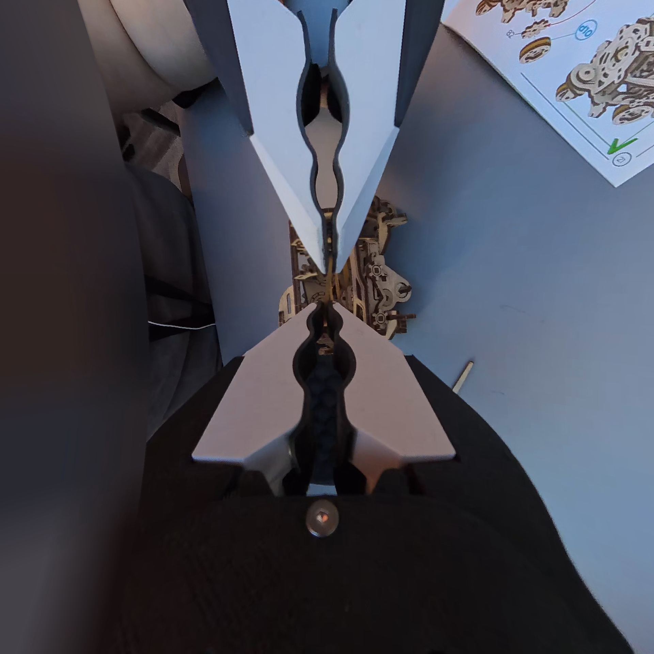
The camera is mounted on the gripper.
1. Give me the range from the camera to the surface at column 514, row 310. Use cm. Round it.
Close to 16 cm.
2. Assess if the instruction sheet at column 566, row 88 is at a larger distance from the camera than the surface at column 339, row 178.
Yes
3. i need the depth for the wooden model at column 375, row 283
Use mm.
The camera is 171 mm from the wooden model at column 375, row 283.
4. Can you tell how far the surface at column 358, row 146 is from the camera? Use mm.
It's roughly 111 mm from the lens.
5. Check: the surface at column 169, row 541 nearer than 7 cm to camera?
Yes
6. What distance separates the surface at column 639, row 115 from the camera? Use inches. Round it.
5 in from the camera.
